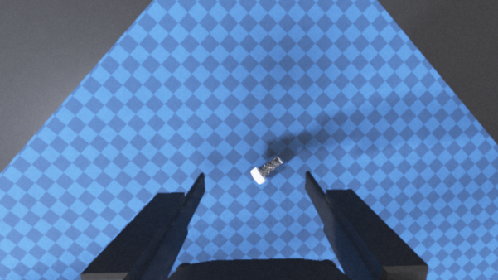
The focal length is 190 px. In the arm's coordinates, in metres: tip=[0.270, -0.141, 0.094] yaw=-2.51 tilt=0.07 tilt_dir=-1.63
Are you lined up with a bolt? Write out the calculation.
Bolt: at (265, 170)
Spot straight below the gripper: (253, 166)
Error right in the image ≈ 0.009 m
Error up in the image ≈ -0.001 m
Image right, in the arm's axes = (cos(yaw), sin(yaw)) = (cos(-2.51), sin(-2.51)) = (-0.807, -0.590)
Image up, in the arm's axes = (-sin(yaw), cos(yaw)) = (0.590, -0.807)
Move = error right · image right + error up · image up = 0.009 · (-0.807, -0.590) + (-0.001) · (0.590, -0.807) = (-0.008, -0.005) m
New position = tip + move = (0.270, -0.141) + (-0.008, -0.005) = (0.262, -0.146) m
Distance to move = √((-0.008)² + (-0.005)²) = 0.009 m
Lined up (within 0.02 m)? 0.009 < 0.02, so yes
